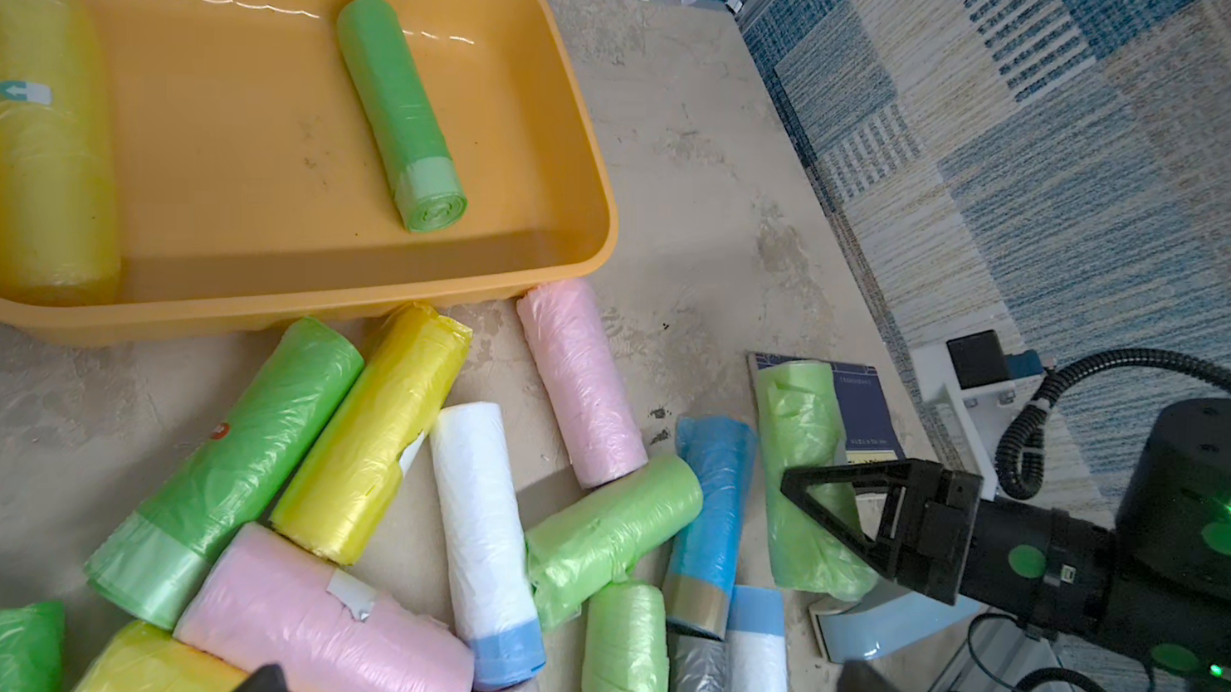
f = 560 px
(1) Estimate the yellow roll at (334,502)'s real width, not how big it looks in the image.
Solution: 4.0 centimetres
